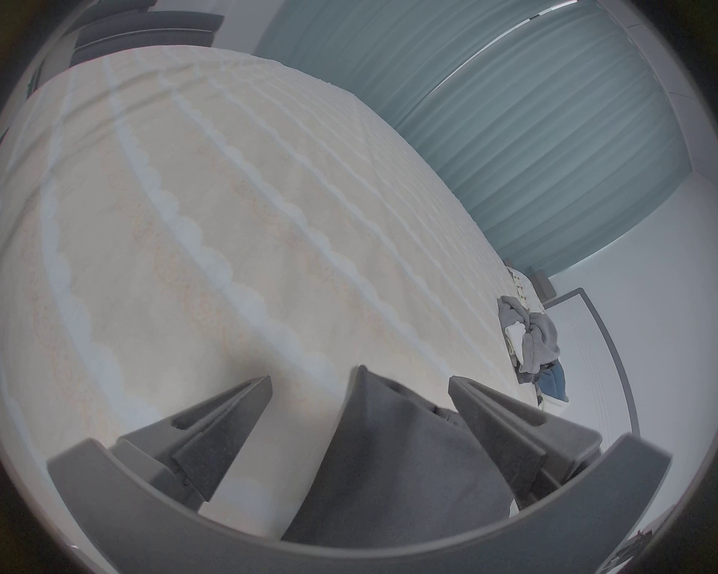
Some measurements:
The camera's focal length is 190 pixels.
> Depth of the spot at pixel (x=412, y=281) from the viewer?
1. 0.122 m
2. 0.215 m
2.
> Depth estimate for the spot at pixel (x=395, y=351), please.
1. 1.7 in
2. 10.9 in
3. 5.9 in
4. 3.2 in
3.
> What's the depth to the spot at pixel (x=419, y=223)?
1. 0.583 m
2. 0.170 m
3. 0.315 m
3.
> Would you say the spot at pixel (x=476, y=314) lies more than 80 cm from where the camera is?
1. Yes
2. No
2.
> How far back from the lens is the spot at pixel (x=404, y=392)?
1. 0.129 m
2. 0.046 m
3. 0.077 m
1.
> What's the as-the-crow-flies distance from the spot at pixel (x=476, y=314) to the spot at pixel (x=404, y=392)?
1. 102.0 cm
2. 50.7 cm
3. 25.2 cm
3.
